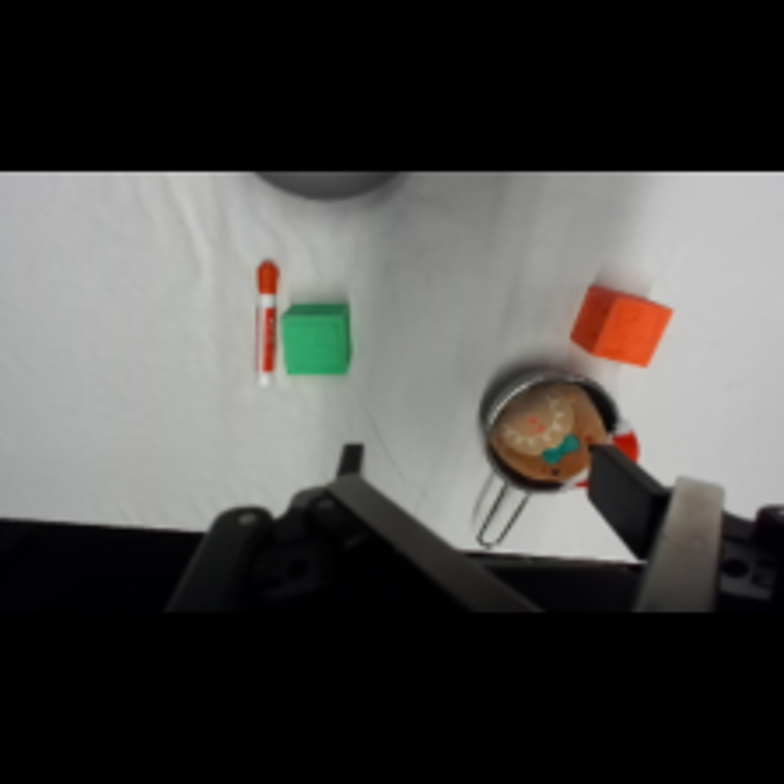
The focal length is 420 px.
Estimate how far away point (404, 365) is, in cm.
43.6
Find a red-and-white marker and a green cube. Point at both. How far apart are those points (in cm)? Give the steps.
Red-and-white marker: pixel (267, 274), depth ≈ 38.9 cm
Green cube: pixel (316, 337), depth ≈ 37.3 cm
Offset in the image plane ≈ 7.7 cm
Depth offset = 38.9 - 37.3 = 1.6 cm
Total distance = sqrt(offset in the image plane^2 + depth offset^2) = sqrt(7.7^2 + 1.6^2) = 7.9 cm
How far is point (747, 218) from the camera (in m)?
0.39
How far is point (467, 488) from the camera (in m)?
0.50
